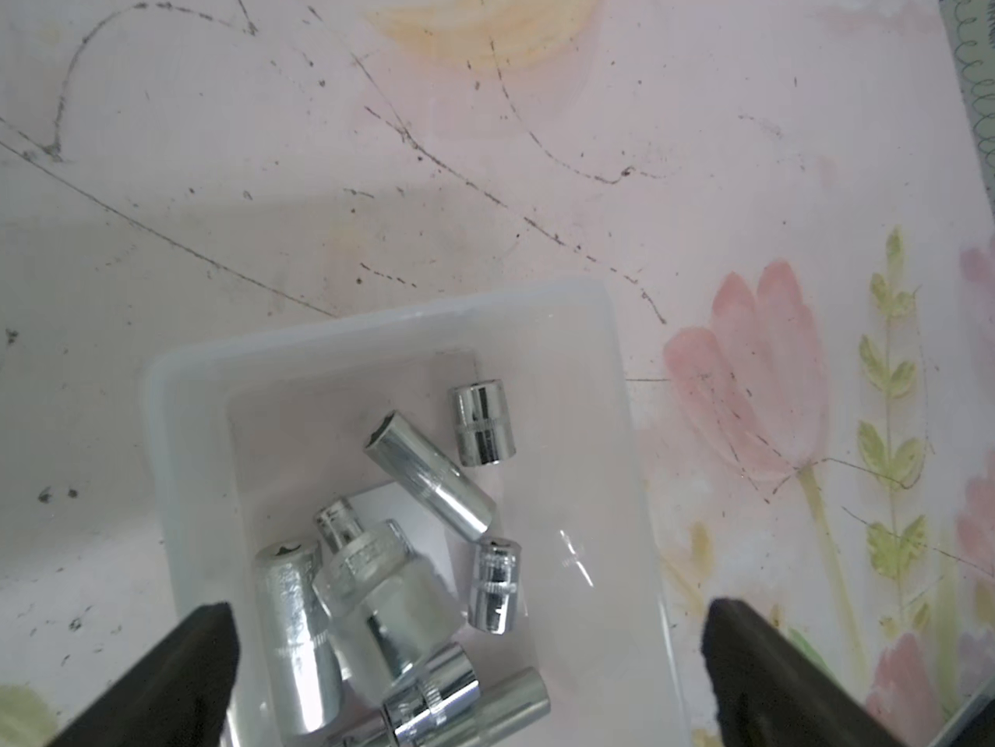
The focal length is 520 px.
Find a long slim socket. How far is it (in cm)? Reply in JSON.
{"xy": [398, 447], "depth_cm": 17.2}
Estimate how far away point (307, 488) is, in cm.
17.3
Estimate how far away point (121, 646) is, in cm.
15.1
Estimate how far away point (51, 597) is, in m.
0.146
